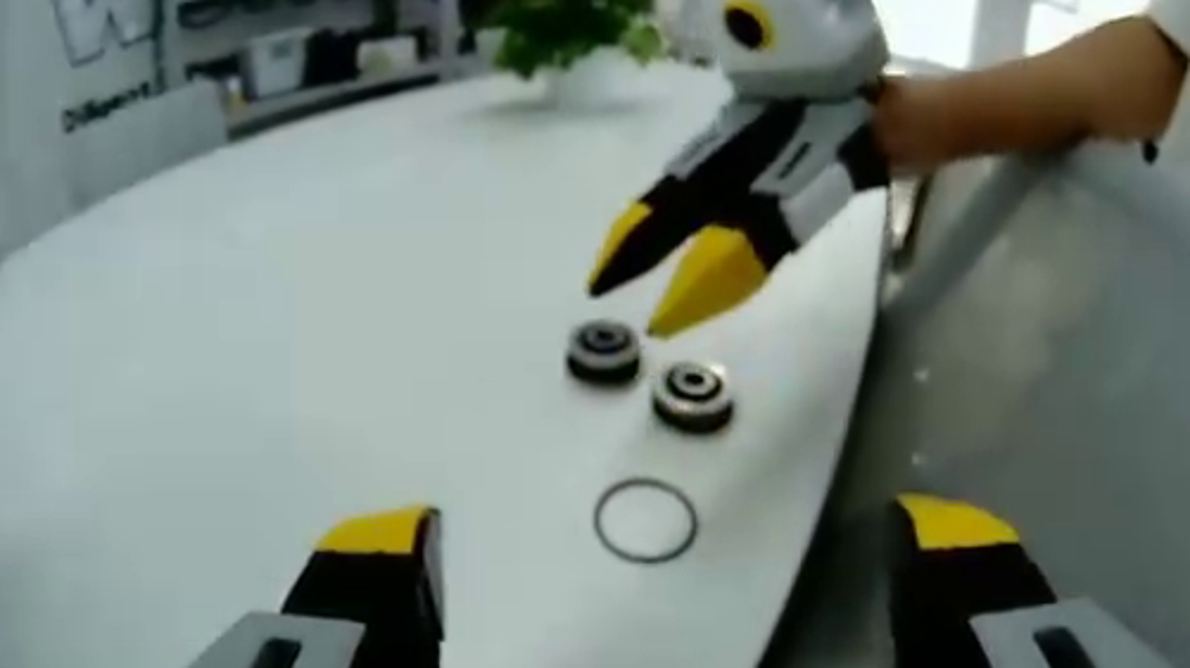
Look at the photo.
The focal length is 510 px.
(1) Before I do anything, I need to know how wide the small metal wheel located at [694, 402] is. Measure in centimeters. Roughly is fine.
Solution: about 4 centimeters
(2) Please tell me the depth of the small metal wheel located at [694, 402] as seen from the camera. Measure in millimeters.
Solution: about 244 millimeters
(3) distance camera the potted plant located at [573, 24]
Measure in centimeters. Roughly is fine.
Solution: about 80 centimeters
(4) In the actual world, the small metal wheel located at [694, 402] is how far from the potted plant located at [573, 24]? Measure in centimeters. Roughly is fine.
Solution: about 77 centimeters
